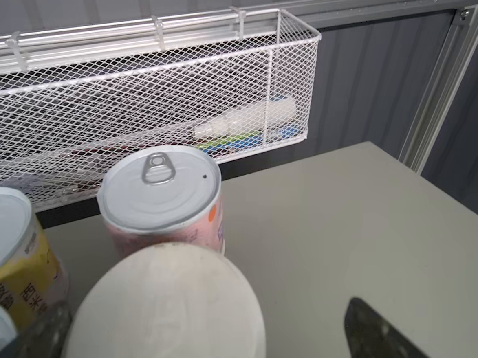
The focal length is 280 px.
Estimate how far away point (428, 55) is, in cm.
49.5
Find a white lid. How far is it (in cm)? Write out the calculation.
Pixel: (167, 334)
Opposite edges: (73, 322), (263, 322)
Size in pixels = 263 - 73 = 190 px
Physical size ≈ 6.3 cm
Distance from the camera = focal length · physical size / size in pixels = 280 · 6.3 / 190 = 9.3 cm
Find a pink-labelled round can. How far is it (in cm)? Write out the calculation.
Pixel: (159, 194)
Opposite edges: (98, 202), (221, 197)
Size in pixels = √((221 - 98)² + (202 - 197)²) = 123 px
Physical size ≈ 7.1 cm
Distance from the camera = focal length · physical size / size in pixels = 280 · 7.1 / 123 = 16.2 cm
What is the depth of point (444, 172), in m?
0.575
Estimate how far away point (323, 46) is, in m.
0.415
